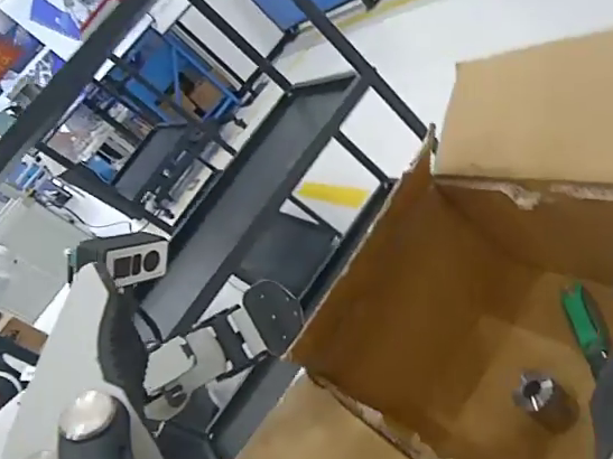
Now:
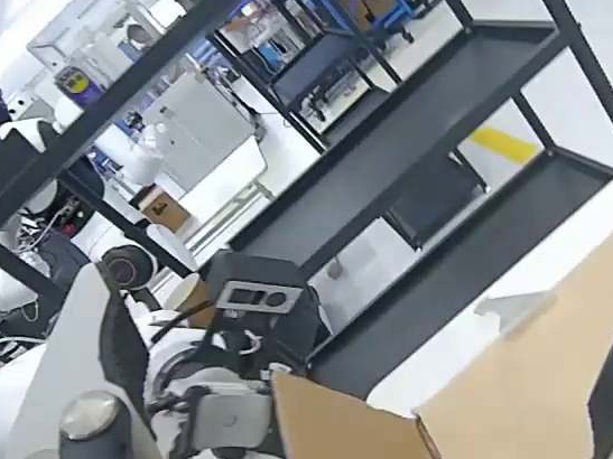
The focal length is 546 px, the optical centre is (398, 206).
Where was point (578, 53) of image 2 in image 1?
[381, 92]
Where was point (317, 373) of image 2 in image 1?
[218, 441]
